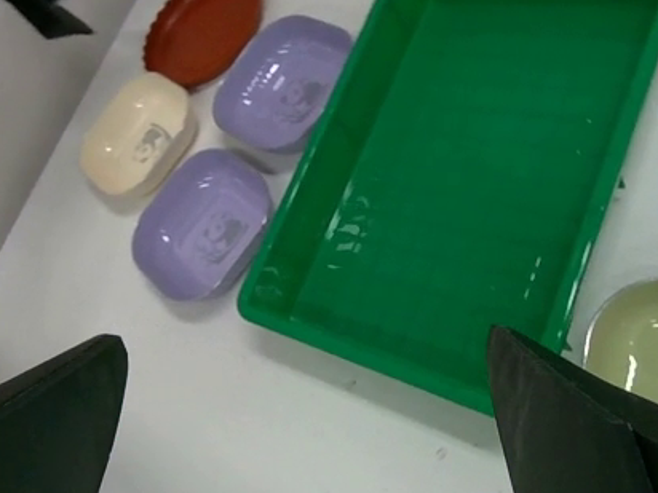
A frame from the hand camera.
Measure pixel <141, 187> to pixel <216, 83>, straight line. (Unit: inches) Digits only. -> 6
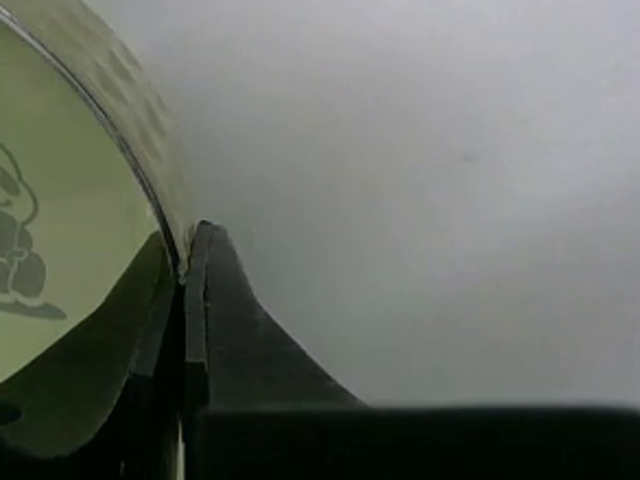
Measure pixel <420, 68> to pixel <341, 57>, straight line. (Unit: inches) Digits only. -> 1
